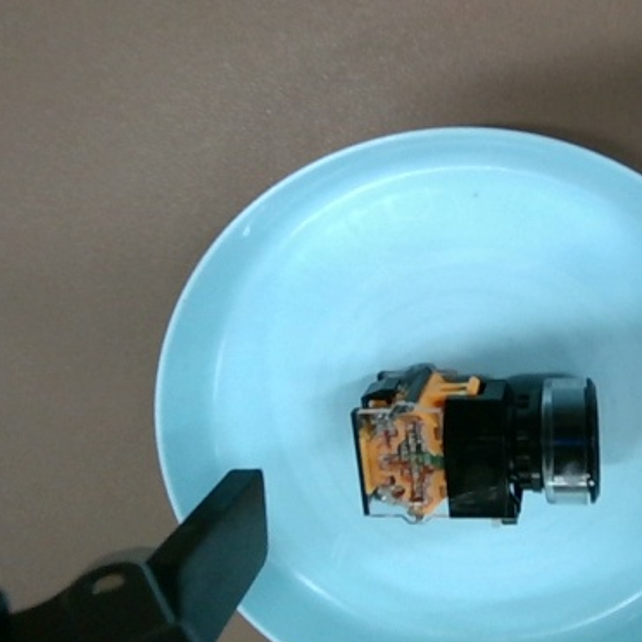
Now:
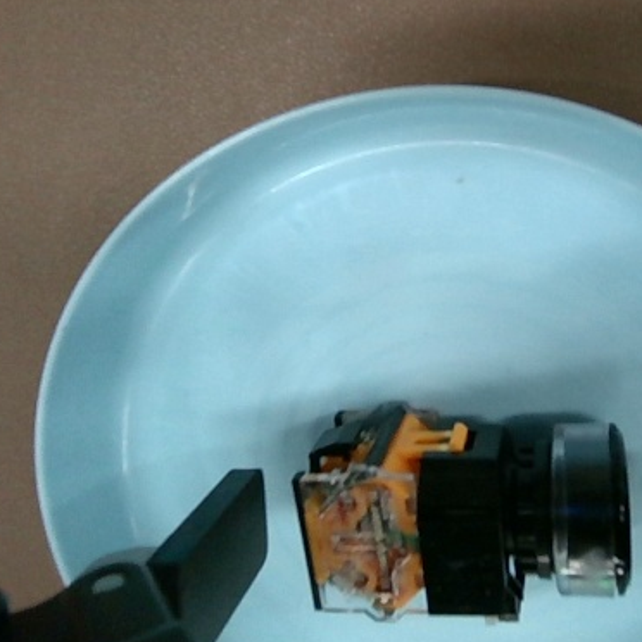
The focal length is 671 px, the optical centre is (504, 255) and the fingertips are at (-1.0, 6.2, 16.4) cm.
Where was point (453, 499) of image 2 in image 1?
[469, 430]
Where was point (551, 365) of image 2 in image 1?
[542, 335]
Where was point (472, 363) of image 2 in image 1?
[482, 333]
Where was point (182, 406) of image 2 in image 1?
[260, 366]
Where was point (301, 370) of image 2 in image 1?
[352, 338]
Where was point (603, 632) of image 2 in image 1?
[580, 532]
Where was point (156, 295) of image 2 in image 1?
[244, 283]
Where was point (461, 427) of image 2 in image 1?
[475, 379]
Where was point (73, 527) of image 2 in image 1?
[176, 451]
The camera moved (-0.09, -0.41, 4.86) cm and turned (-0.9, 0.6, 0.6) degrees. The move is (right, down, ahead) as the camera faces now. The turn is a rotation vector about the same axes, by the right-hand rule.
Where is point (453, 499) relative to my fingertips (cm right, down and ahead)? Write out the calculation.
Same point in image 1: (469, 430)
Lens distortion: small
Without the rotation = (469, 430) rotated by (0.9, -0.6, -0.6) degrees = (464, 419)
Parallax in y = 419 - 499 = -80 px
Pixels from centre = 419 - 255 = 164 px
Depth = (focal length * move down - pixels from centre * move ahead) / parallax = (671 * (-0.41) - 164 * 4.86) / (-80) = (-275.11 - 797.04) / (-80) = -1072.15 / (-80) = 13.4 cm
Right of the camera = (x - centre x) * depth / focal length = (453 - 504) * 13.4 / 671 = -1.0 cm
Down from the camera = (y - centre y) * depth / focal length = (499 - 255) * 13.4 / 671 = 4.9 cm
Offset = (right, down, depth) - fingertips = (-1.0, 4.9, 13.4) - (-1.0, 6.2, 16.4) = (0.0, -1.3, -3.0) cm
Would the fingertips close on that exact spot? maybe
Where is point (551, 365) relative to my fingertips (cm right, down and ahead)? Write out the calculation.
Same point in image 1: (542, 335)
Lens distortion: small
Without the rotation = (542, 335) rotated by (0.9, -0.6, -0.6) degrees = (536, 324)
Parallax in y = 324 - 365 = -41 px
Pixels from centre = 324 - 255 = 69 px
Depth = (focal length * move down - pixels from centre * move ahead) / parallax = (671 * (-0.41) - 69 * 4.86) / (-41) = (-275.11 - 335.34) / (-41) = -610.45 / (-41) = 14.9 cm
Right of the camera = (x - centre x) * depth / focal length = (551 - 504) * 14.9 / 671 = 1.0 cm
Down from the camera = (y - centre y) * depth / focal length = (365 - 255) * 14.9 / 671 = 2.4 cm
Offset = (right, down, depth) - fingertips = (1.0, 2.4, 14.9) - (-1.0, 6.2, 16.4) = (2.0, -3.8, -1.5) cm
Would the fingertips close on that exact spot? no
